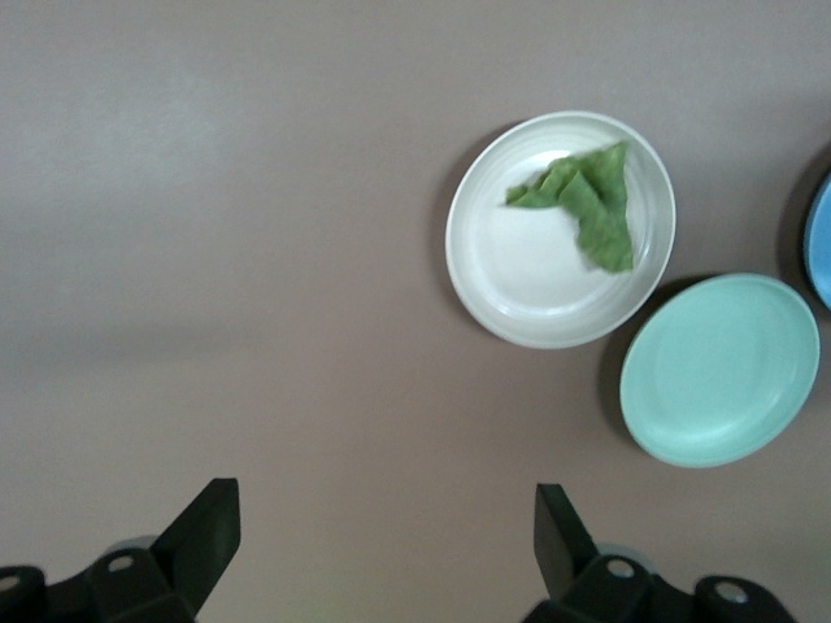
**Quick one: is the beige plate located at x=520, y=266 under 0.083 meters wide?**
no

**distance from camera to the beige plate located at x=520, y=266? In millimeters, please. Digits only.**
449

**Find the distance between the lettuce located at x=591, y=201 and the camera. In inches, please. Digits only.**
16.1

